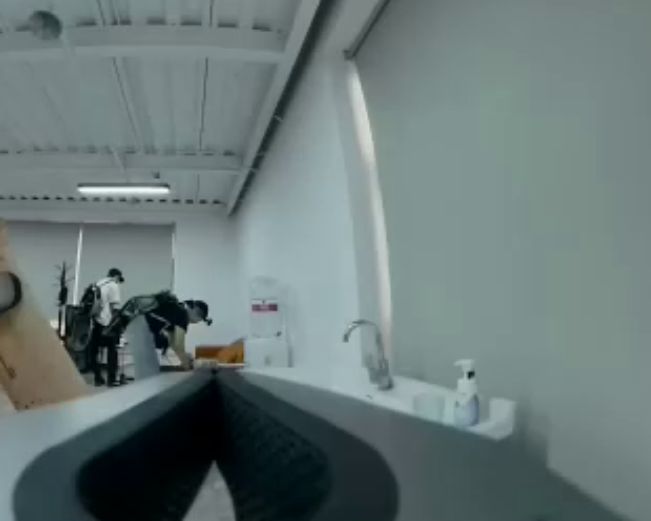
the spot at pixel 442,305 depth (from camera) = 4 ft
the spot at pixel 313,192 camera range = 7 ft
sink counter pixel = 423,402
